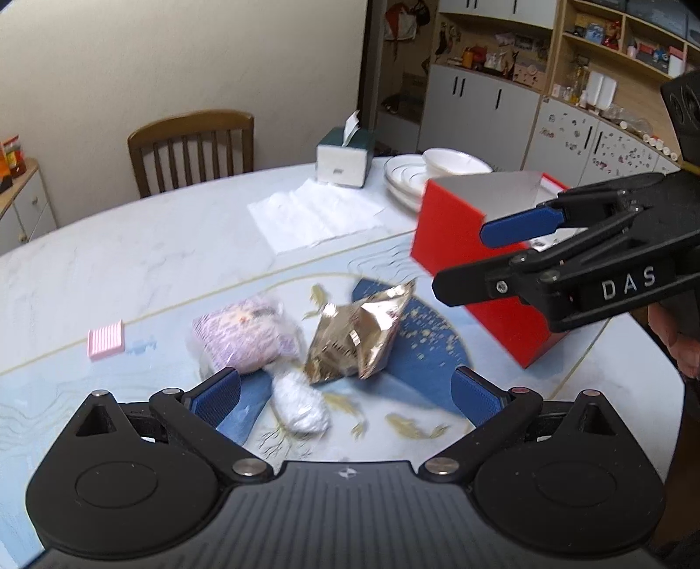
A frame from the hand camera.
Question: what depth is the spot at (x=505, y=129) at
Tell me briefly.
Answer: The range from the camera to the spot at (x=505, y=129) is 179.5 centimeters.

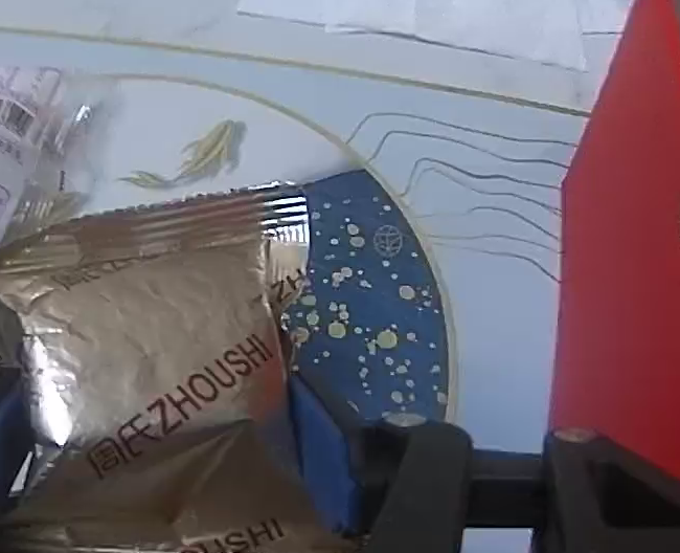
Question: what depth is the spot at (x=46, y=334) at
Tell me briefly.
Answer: The range from the camera to the spot at (x=46, y=334) is 12.0 centimeters.

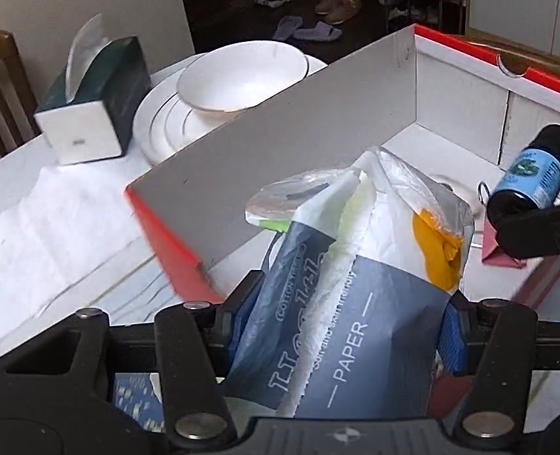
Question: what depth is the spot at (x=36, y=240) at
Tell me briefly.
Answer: The range from the camera to the spot at (x=36, y=240) is 42.6 centimeters.

